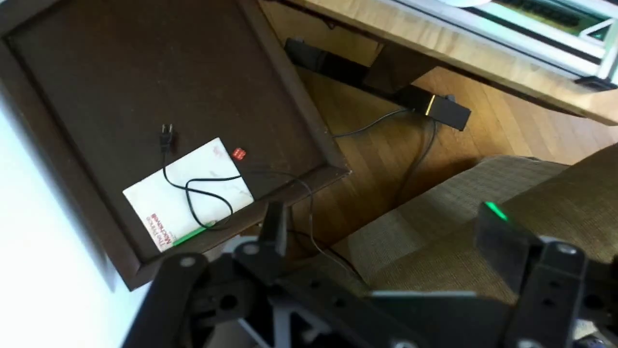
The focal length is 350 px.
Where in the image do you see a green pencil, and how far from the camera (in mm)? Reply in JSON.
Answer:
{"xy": [193, 234], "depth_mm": 607}

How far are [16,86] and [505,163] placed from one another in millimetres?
1139

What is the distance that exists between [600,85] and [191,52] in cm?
60.2

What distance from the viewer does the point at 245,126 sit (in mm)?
592

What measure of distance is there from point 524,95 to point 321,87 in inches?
29.11

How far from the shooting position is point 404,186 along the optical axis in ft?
4.100

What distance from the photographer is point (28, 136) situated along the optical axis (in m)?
0.595

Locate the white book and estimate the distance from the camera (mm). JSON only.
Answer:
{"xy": [195, 198], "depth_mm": 601}

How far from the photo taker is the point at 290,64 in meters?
0.562

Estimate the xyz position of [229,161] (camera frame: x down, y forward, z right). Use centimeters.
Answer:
(-2.3, 59.5, -13.8)

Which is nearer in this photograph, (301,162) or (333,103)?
(301,162)

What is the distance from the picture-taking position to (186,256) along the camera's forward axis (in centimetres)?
10.7

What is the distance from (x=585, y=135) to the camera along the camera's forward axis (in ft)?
3.972

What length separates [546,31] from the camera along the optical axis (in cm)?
46.1

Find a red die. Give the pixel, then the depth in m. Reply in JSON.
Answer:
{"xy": [239, 154], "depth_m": 0.592}

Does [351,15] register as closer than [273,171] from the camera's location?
Yes

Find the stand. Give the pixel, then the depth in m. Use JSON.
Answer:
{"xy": [106, 87], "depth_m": 0.598}

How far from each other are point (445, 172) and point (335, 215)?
416mm

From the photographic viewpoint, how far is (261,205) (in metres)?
0.591

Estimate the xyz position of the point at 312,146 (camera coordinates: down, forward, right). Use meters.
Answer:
(-0.048, 0.590, 0.002)
